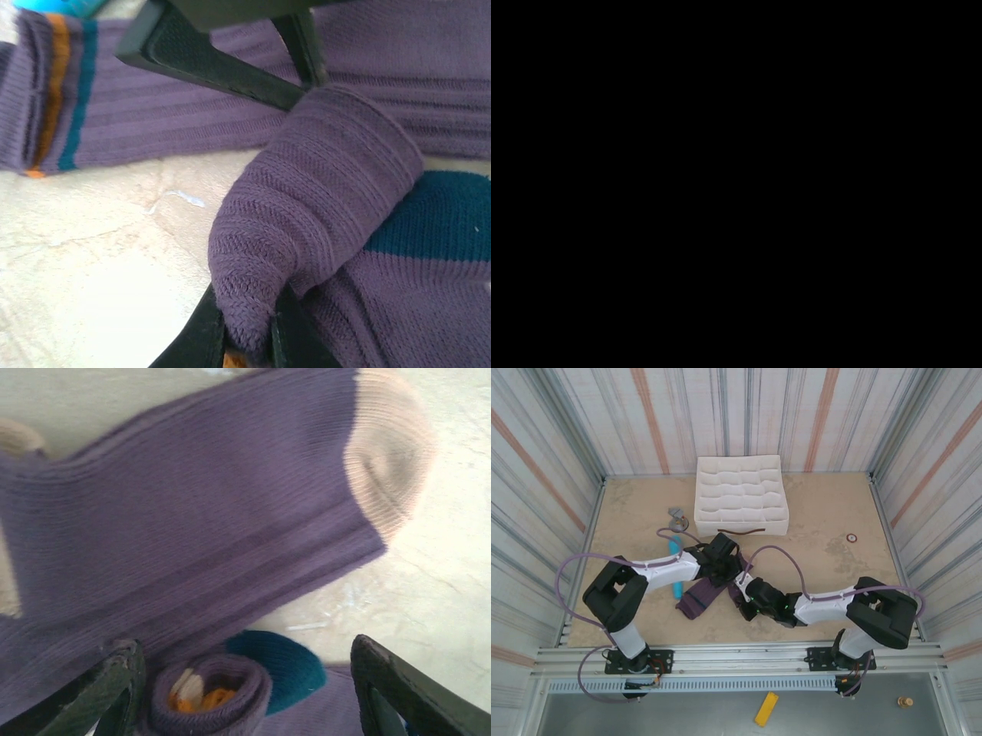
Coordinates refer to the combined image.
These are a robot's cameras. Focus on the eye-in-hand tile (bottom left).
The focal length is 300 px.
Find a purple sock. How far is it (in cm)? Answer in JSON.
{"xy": [192, 529], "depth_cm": 9.8}
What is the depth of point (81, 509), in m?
0.08
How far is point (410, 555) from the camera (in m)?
0.17
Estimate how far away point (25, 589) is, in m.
0.08
